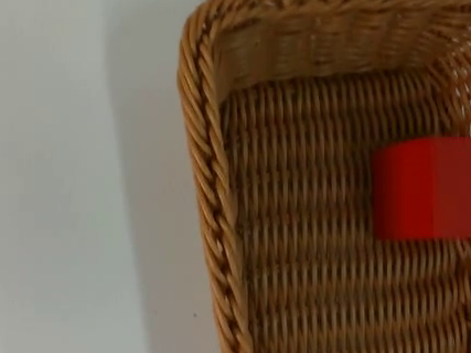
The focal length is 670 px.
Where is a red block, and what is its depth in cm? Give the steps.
Location: (439, 188)
Edge pixels: (444, 138), (444, 237)
Apparent size = 237 − 138 = 99 px
True size ≈ 4.7 cm
Distance = focal length × true size / apparent size = 670 × 4.7 / 99 = 31.8 cm
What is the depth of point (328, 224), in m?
0.362
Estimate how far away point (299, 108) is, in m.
0.362
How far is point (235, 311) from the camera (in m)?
0.293
